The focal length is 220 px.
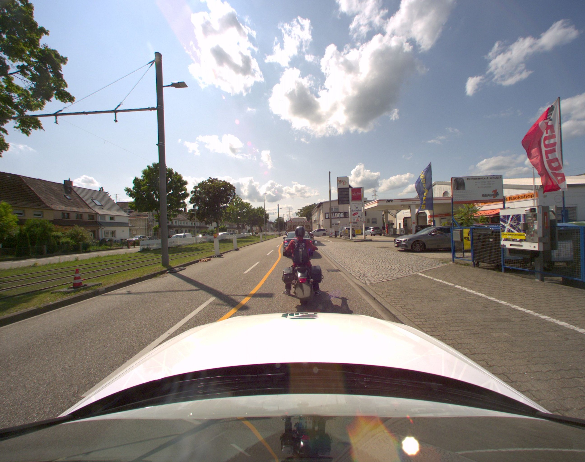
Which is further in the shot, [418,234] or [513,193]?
[513,193]

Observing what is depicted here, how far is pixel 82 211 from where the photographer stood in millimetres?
34203

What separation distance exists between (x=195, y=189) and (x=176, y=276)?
38.2 m

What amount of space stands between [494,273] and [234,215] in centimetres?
5296

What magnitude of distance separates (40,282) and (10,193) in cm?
3294

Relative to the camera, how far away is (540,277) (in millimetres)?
5825

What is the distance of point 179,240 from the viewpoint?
90.3 ft

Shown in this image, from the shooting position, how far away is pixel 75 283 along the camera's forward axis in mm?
7453

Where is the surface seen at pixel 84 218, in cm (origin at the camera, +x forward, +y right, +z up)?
(3444, -3329, 177)

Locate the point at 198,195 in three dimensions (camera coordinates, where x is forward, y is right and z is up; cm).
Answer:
(3981, -1782, 608)

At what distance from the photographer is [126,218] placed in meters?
42.7

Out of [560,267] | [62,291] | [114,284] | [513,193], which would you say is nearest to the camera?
[560,267]

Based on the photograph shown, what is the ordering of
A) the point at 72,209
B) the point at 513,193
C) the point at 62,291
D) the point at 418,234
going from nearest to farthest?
the point at 62,291, the point at 418,234, the point at 513,193, the point at 72,209

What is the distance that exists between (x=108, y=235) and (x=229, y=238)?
20537 millimetres

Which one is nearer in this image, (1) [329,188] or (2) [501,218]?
(2) [501,218]

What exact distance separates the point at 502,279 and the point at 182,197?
27825 mm

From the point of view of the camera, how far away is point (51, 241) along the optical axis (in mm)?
20707

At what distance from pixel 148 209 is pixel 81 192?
1025 inches

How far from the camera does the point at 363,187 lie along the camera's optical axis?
83.6ft

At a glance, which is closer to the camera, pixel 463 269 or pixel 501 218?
pixel 501 218

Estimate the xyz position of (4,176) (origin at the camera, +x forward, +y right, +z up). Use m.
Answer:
(28.29, -37.75, 6.84)

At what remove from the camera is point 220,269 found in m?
9.26

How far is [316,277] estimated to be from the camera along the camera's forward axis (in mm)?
4486
